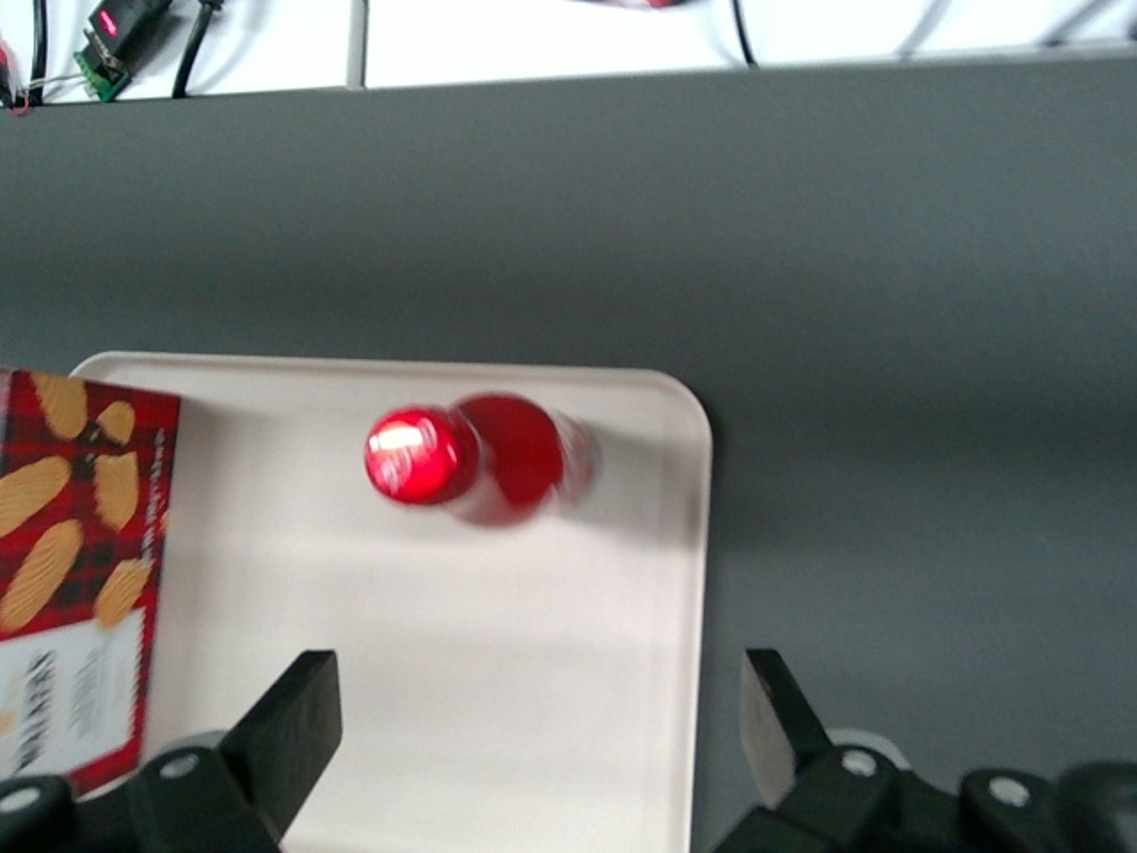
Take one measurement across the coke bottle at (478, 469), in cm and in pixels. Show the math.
True span: about 4.6 cm
Edges: (478, 395), (478, 523)
Apparent span = 523 - 395 = 128 px
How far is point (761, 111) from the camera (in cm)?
36.1
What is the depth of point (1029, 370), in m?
0.33
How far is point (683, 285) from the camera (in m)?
0.36
